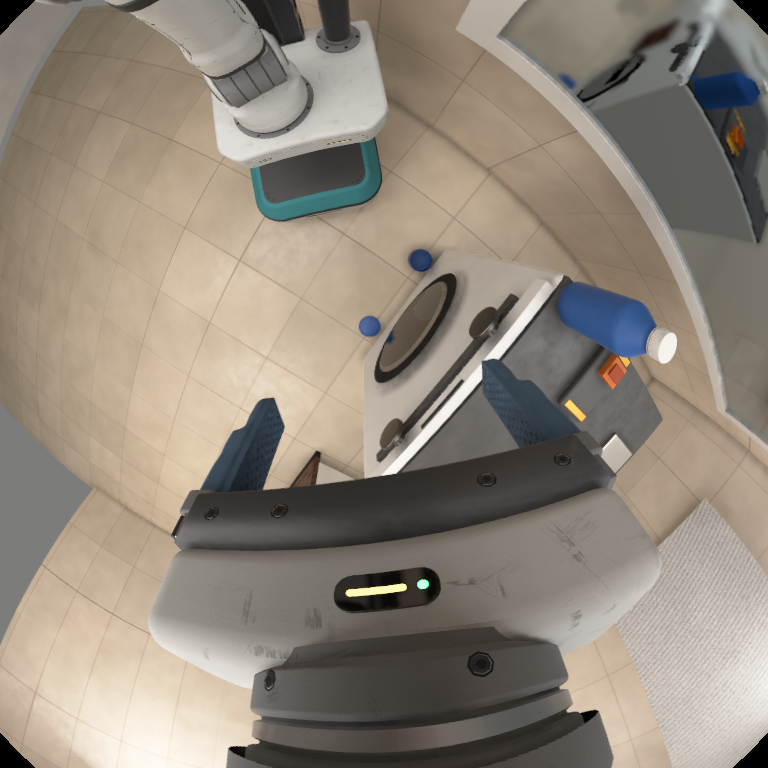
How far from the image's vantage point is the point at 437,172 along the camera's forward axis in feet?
3.518

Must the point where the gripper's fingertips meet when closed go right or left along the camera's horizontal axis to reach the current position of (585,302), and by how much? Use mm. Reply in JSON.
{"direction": "right", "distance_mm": 307}

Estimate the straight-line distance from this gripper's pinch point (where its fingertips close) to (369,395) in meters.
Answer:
0.869

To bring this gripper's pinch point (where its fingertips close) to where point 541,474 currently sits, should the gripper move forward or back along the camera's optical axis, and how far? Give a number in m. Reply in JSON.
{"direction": "back", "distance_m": 0.098}

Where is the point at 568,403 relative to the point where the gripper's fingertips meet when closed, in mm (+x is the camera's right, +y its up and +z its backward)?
(358, -32, -367)

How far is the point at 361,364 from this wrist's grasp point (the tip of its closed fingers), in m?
1.277

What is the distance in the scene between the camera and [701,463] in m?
1.036

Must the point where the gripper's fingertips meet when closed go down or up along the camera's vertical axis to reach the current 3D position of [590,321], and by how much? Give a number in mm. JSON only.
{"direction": "up", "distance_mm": 97}

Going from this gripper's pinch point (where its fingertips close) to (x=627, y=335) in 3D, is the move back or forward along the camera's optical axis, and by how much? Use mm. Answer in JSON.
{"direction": "forward", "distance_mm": 155}

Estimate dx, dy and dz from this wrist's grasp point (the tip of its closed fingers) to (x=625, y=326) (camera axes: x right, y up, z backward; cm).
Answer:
(31.8, 8.1, -15.5)

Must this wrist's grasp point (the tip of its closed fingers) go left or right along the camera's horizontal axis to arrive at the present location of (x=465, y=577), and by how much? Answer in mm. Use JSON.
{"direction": "right", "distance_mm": 17}

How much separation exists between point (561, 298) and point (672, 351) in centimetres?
21.7

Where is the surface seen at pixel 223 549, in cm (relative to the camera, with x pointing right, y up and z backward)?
(-3.9, -4.0, -6.1)

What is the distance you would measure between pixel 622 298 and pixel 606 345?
0.237 ft

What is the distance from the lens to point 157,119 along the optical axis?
80.4 centimetres

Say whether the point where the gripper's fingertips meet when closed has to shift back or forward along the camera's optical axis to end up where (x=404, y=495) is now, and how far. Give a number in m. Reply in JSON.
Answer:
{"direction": "back", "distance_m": 0.095}

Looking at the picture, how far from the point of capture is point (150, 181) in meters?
0.948

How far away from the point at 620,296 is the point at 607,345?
7.4 cm

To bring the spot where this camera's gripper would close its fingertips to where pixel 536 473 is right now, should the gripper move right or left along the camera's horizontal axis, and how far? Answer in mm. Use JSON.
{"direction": "right", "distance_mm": 38}

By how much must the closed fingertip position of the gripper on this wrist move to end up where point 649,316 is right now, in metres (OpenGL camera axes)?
(0.354, 0.095, -0.138)
